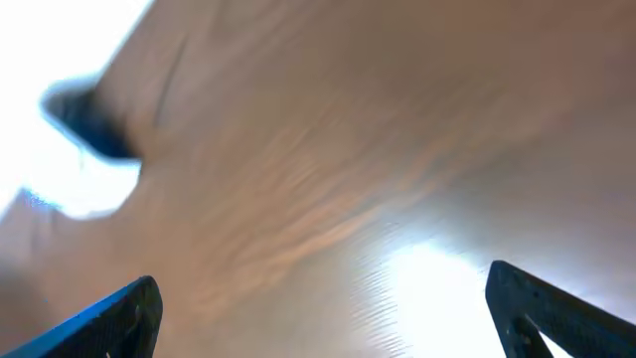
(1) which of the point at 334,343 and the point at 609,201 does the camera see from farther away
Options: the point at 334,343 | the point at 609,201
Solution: the point at 334,343
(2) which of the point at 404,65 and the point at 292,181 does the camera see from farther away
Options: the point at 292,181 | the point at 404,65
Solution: the point at 292,181
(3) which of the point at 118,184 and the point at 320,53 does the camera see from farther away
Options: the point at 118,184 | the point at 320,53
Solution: the point at 118,184
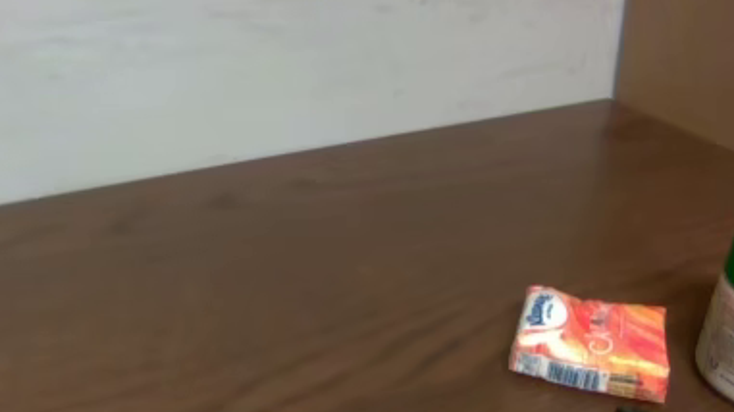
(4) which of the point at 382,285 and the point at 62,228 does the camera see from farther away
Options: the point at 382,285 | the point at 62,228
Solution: the point at 62,228
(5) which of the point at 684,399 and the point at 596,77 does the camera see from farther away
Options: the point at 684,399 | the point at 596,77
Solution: the point at 596,77
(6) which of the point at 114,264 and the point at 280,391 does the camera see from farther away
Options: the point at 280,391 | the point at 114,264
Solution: the point at 114,264
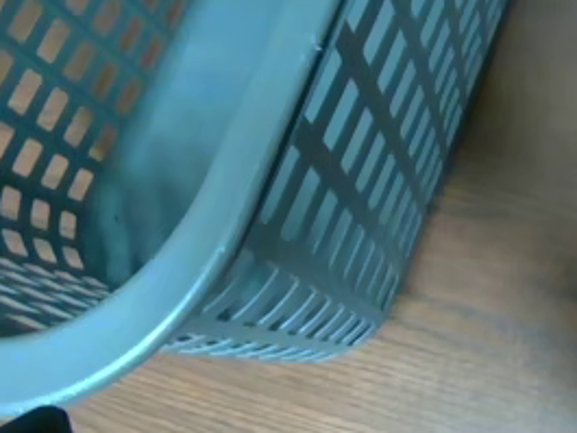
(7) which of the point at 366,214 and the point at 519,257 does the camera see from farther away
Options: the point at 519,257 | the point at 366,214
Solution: the point at 519,257
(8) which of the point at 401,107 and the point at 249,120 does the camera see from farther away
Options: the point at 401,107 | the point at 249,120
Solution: the point at 401,107
